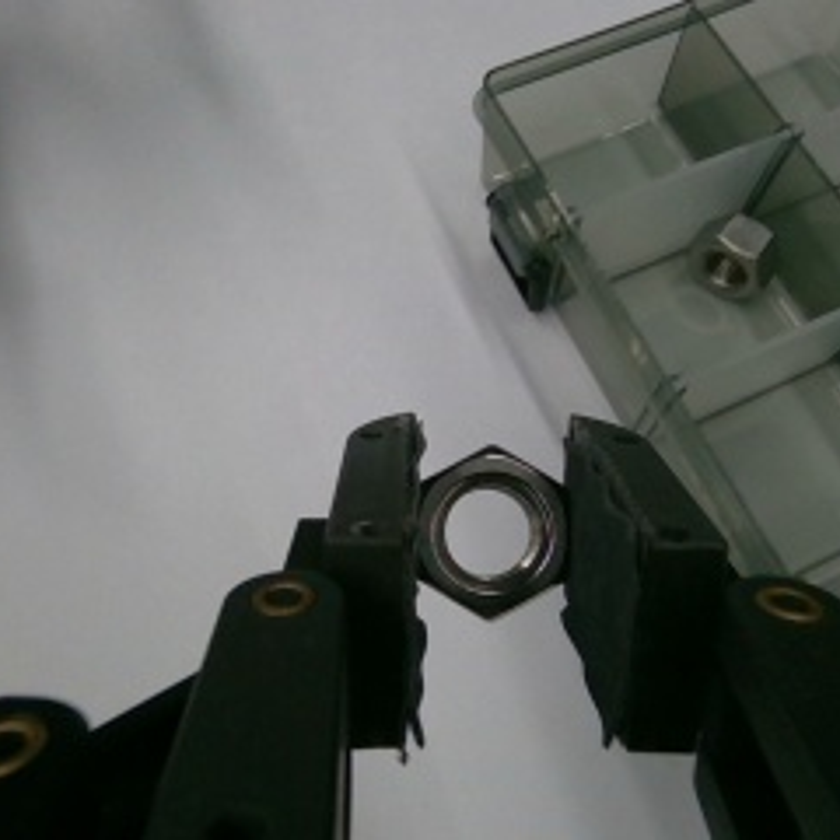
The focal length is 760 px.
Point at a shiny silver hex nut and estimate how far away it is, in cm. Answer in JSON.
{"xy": [491, 470], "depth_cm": 9.0}
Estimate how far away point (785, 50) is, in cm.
24.1
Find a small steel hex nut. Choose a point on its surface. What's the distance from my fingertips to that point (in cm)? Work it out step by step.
Where the fingertips would meet: pixel (475, 464), depth ~ 11.2 cm
Small steel hex nut: pixel (733, 253), depth ~ 20.1 cm
Forward = object depth - fingertip depth = 20.1 - 11.2 = 8.9 cm
Right of the fingertips ~ 7.5 cm
Down from the fingertips ~ -5.1 cm
Total distance = sqrt(forward**2 + right**2 + down**2) = sqrt(8.9**2 + 7.5**2 + (-5.1)**2) = 12.7 cm
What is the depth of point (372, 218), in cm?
23.3
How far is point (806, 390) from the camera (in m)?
0.206
